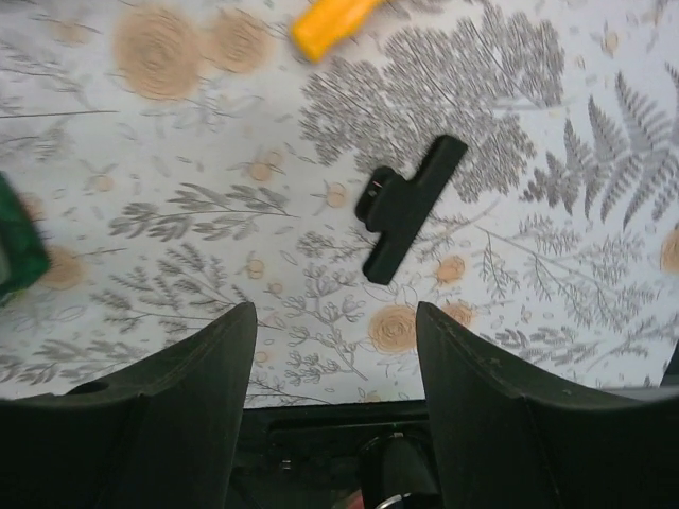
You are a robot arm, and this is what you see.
[INFO] the yellow-orange scoop along-axis offset from the gripper tips: 0.13 meters
